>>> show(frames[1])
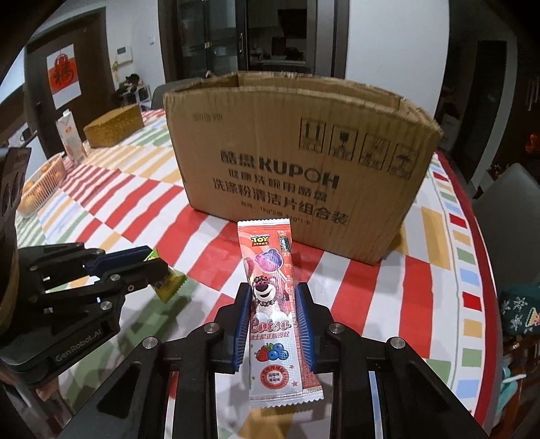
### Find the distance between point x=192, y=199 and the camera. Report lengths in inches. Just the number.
9.5

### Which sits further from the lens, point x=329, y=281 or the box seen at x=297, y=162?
point x=329, y=281

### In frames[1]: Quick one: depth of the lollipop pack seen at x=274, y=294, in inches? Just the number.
4.6

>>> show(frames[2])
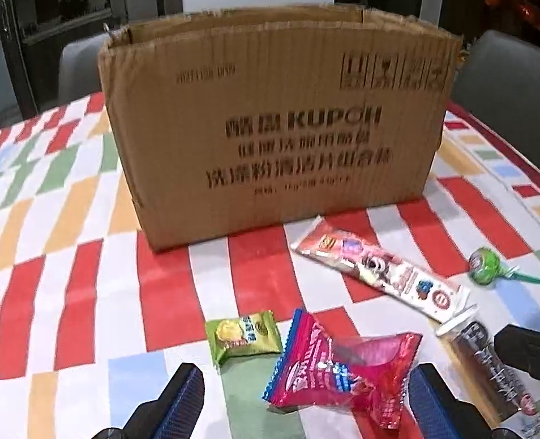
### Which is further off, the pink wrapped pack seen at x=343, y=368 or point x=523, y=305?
point x=523, y=305

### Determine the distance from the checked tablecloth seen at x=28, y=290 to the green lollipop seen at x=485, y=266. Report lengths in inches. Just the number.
14.0

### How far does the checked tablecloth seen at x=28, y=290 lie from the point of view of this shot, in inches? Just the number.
9.3

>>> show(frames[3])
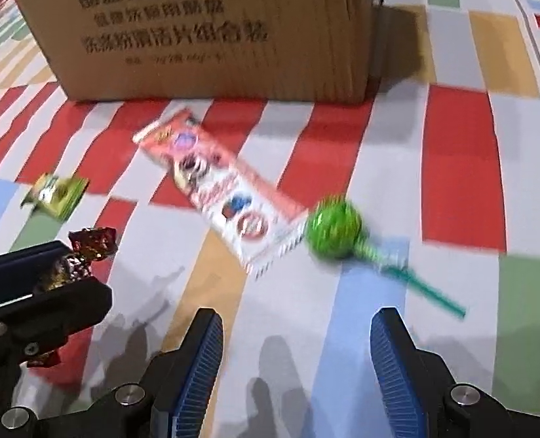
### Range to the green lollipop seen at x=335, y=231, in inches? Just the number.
6.3

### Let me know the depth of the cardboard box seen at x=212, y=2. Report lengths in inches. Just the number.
7.4

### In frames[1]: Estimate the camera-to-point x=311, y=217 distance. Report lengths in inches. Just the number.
7.2

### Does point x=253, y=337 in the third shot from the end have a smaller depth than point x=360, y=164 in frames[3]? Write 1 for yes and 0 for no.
1

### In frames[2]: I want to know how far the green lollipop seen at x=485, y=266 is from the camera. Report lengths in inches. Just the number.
8.3

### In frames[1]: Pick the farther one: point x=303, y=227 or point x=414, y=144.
point x=303, y=227

